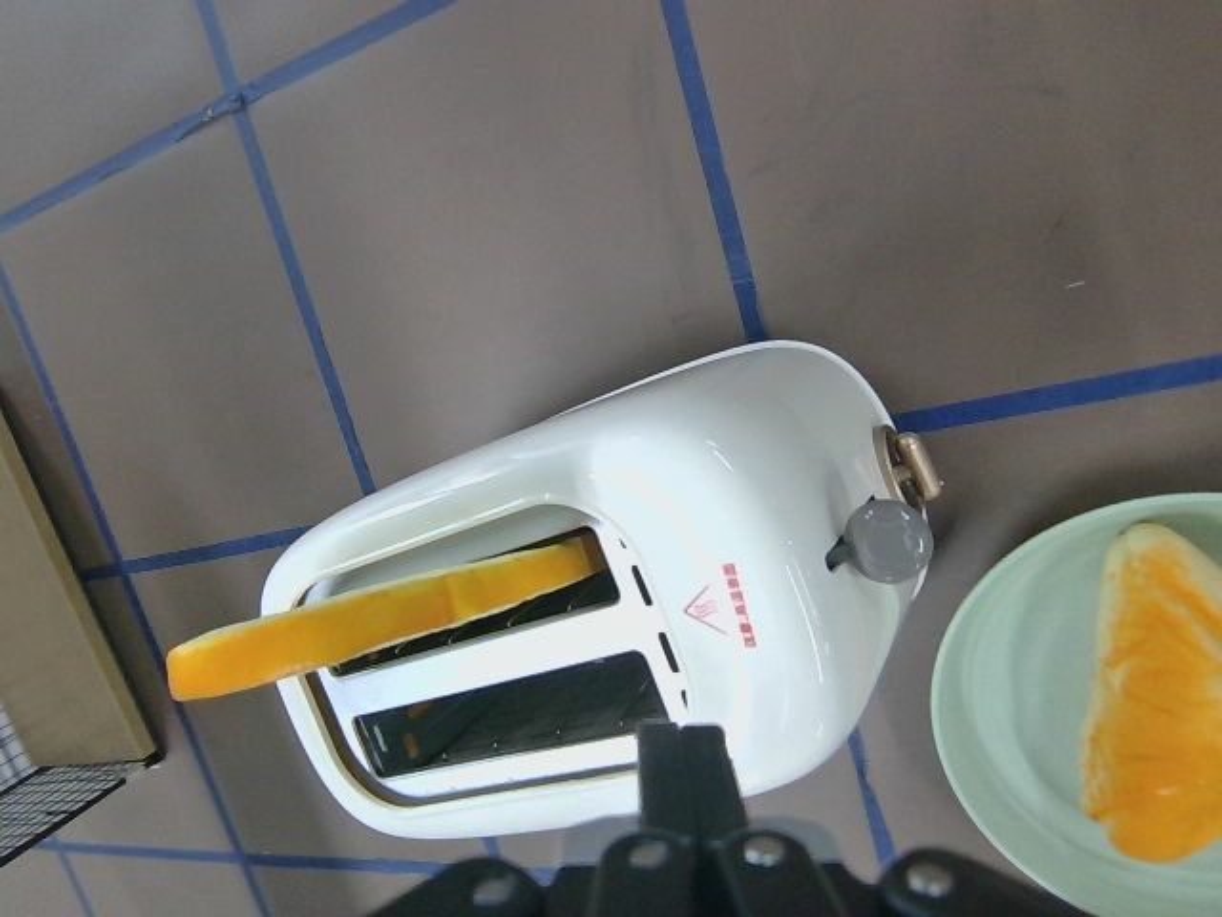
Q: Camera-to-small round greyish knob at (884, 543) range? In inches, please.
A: Approximately 9.8 inches.
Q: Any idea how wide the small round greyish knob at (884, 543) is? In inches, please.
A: Somewhere near 0.9 inches.
